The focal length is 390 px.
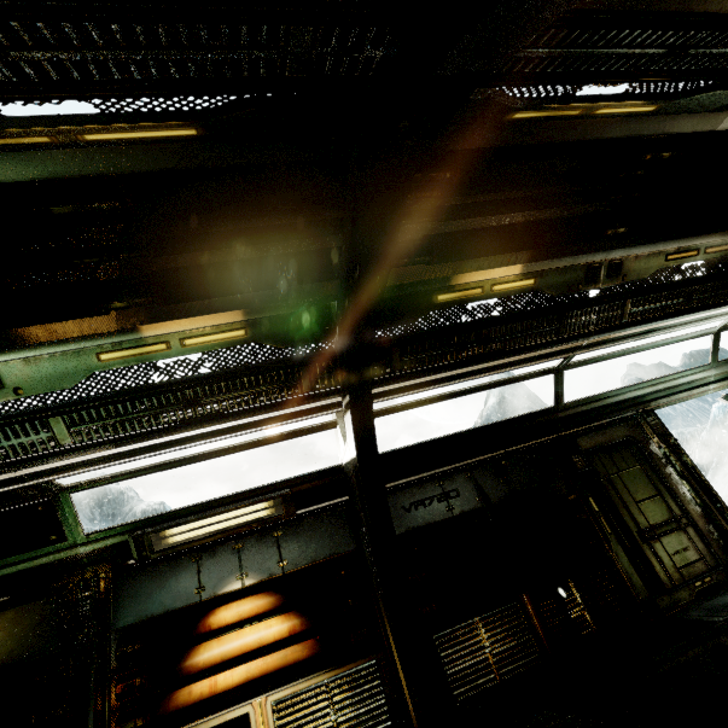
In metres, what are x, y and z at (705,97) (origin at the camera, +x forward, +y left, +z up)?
(3.15, -2.78, 2.18)

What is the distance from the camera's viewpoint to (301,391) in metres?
4.48

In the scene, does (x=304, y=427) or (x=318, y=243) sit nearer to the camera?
(x=318, y=243)

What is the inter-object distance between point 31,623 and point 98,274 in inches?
174

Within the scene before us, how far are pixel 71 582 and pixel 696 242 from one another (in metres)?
9.55

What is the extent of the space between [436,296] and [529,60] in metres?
2.54

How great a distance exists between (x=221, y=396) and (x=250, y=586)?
2.75 metres

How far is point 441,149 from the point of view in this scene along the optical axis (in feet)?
9.82

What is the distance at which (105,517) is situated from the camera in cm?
4539

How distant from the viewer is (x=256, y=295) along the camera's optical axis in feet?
13.0

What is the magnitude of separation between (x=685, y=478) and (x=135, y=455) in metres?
8.23

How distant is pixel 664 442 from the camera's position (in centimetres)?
672

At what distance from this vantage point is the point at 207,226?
10.6ft

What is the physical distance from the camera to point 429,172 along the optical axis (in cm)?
320

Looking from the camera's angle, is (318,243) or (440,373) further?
(440,373)

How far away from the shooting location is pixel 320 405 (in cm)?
476

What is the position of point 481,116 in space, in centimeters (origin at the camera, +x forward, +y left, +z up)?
(277, -84, 179)

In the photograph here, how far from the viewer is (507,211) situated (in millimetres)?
3835

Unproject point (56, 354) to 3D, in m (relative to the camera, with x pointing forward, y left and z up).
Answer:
(3.56, 2.87, 0.10)

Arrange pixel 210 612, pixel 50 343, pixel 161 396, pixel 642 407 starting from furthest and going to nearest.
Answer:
1. pixel 642 407
2. pixel 210 612
3. pixel 161 396
4. pixel 50 343

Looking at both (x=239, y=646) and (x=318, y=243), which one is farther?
(x=239, y=646)

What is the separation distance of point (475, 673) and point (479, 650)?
9.9 inches

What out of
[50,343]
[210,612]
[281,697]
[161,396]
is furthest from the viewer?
[210,612]
